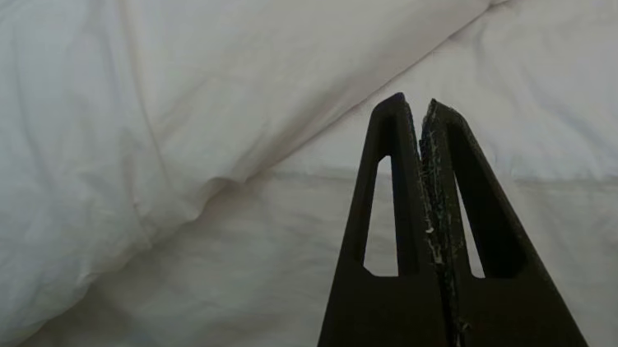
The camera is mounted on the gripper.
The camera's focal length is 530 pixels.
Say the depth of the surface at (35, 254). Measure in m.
0.340

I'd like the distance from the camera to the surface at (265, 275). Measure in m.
0.411

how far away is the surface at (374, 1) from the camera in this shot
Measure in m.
0.349

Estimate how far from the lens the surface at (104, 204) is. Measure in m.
0.330

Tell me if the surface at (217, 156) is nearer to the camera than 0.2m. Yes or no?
No.

